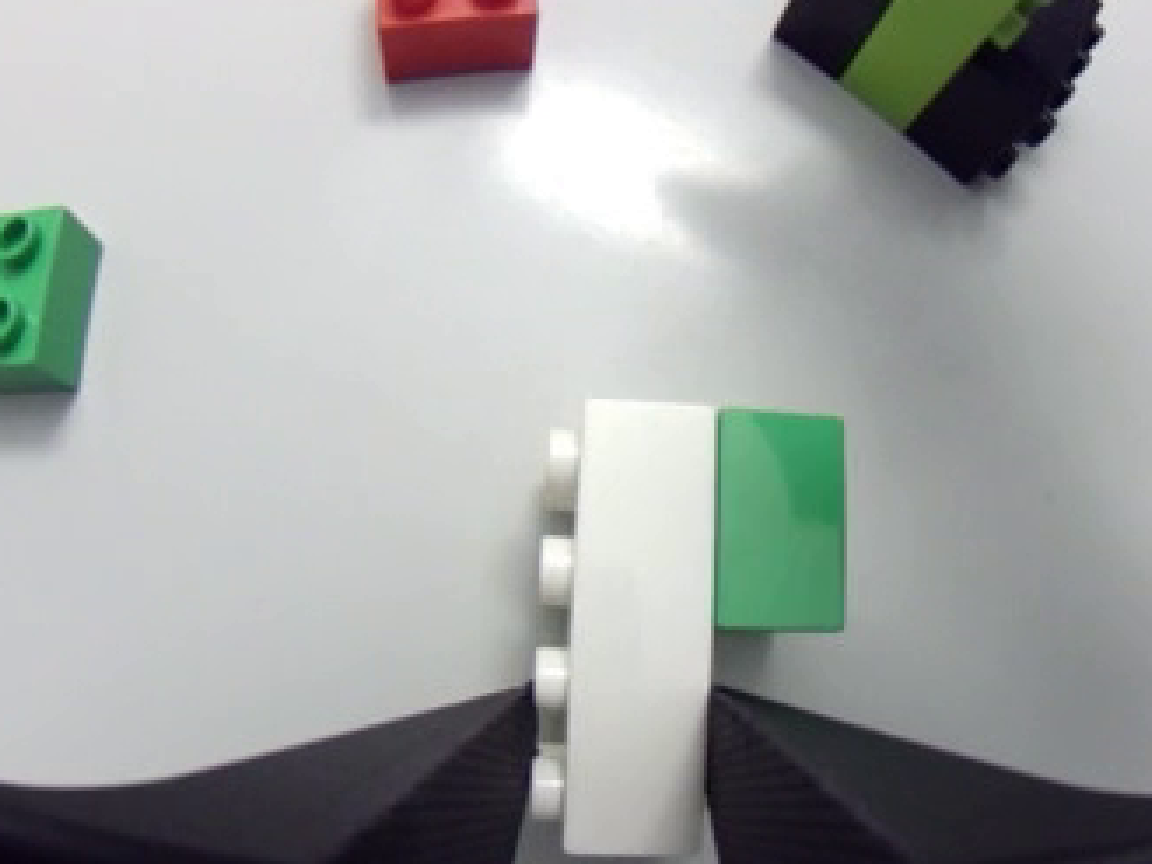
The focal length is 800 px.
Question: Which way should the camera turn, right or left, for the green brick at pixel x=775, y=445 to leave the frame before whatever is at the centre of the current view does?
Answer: left

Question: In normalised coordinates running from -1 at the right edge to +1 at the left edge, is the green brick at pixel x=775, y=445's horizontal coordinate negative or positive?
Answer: negative

